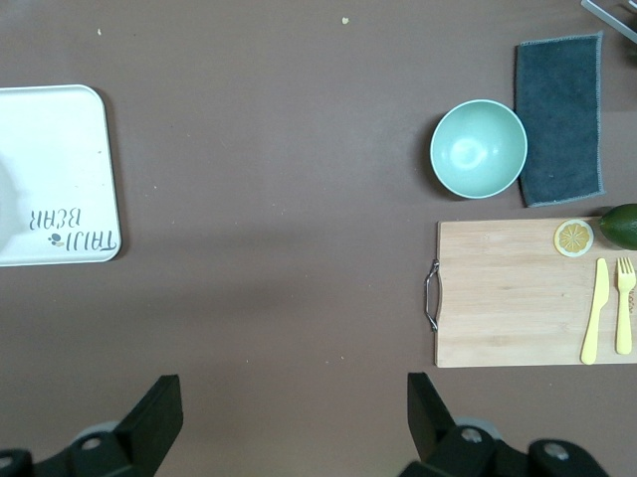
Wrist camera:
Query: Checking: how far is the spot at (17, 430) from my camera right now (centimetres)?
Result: approximately 65.7cm
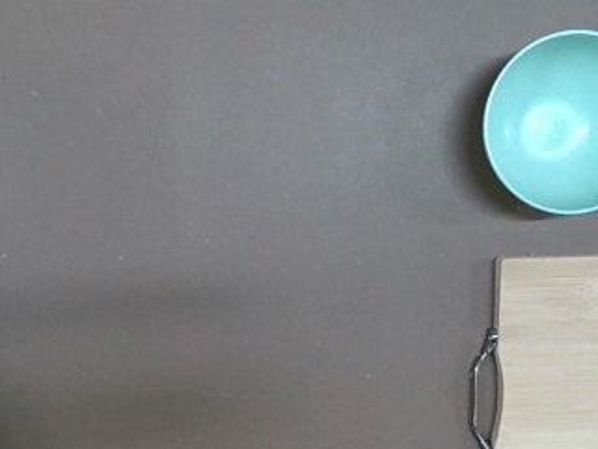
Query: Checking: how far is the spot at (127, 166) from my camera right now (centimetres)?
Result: approximately 59.5cm
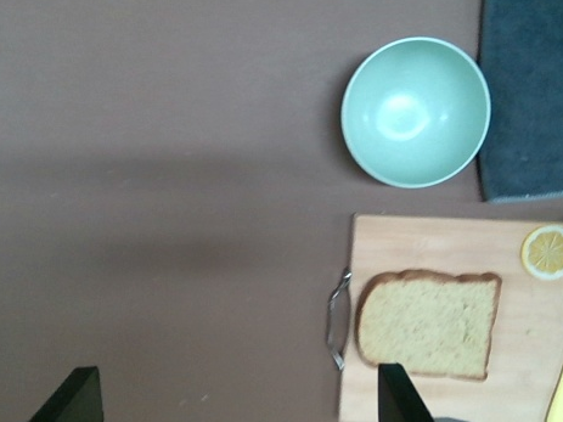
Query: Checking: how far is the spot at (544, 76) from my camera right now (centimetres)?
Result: approximately 46.4cm
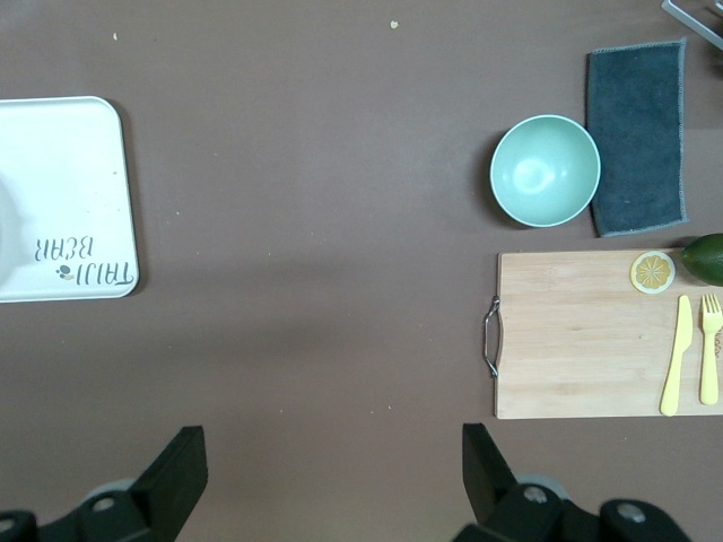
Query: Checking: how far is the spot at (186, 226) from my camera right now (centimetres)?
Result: approximately 59.4cm
